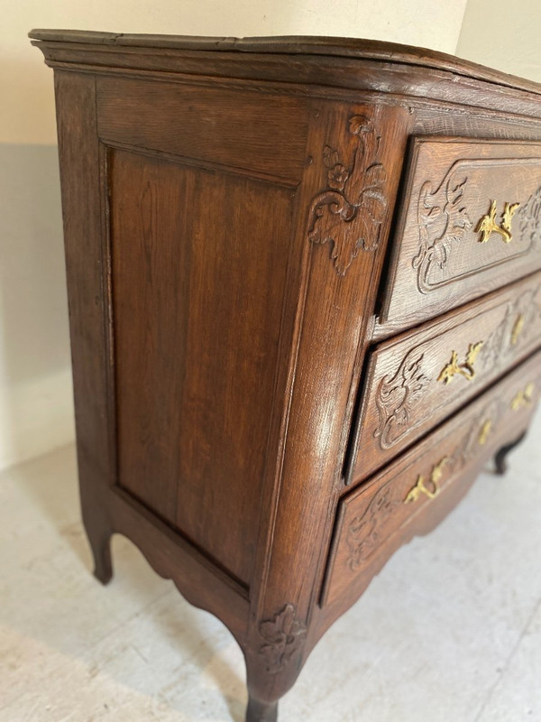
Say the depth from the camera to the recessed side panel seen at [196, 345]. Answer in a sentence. Relative to the camera, the recessed side panel seen at [196, 345] sits at a depth of 1128 millimeters.
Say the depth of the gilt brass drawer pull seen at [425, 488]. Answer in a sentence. Relative to the camera, the gilt brass drawer pull seen at [425, 488] sits at a depth of 1351 millimeters.
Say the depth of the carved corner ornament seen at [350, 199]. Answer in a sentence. Relative to the camera, the carved corner ornament seen at [350, 199] sits at a depth of 913 millimeters.
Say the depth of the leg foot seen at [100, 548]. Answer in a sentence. Relative to the camera, the leg foot seen at [100, 548] sits at a depth of 1466 millimeters.
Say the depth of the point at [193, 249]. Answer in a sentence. Relative to the camera, the point at [193, 249] sits at a depth of 1076 millimeters.
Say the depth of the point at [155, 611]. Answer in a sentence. Relative to the camera, the point at [155, 611] sits at a depth of 1467 millimeters.
